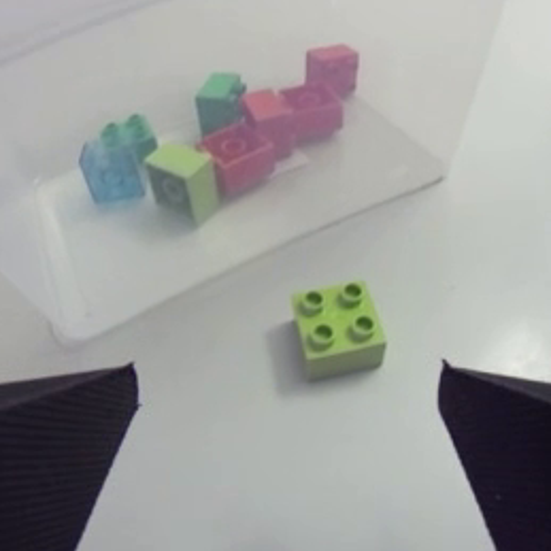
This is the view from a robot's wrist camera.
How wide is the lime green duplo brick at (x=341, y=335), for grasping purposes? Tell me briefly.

3.2 centimetres, roughly.

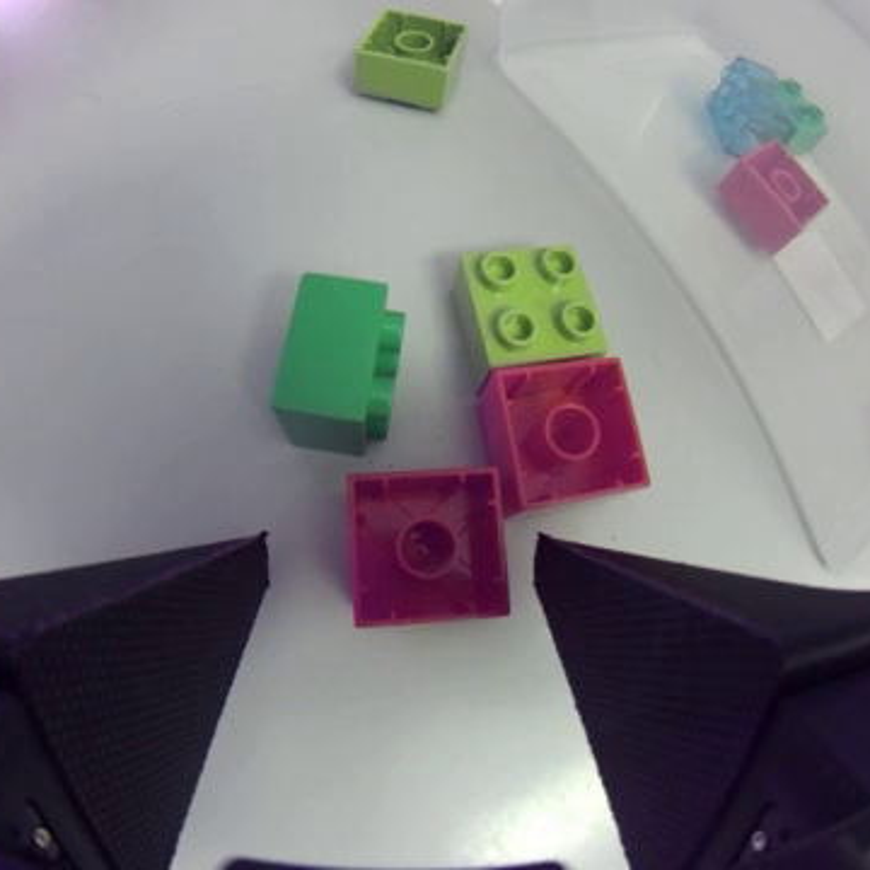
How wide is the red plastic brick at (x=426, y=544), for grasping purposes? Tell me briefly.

3.1 centimetres, roughly.

